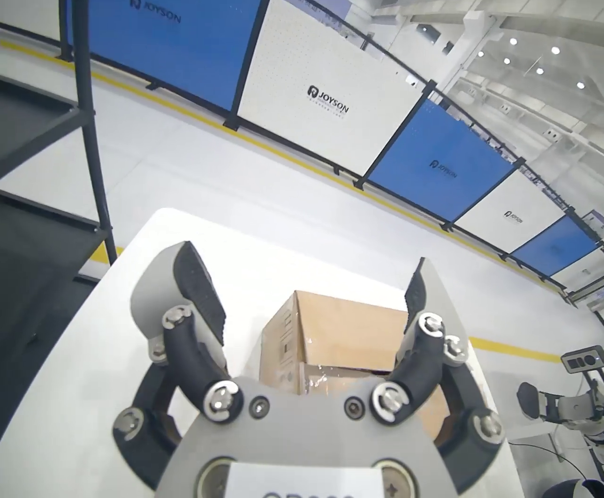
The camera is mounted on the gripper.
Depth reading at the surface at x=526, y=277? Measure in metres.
3.51 m
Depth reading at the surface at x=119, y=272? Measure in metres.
0.39 m
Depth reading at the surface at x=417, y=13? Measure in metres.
3.76 m
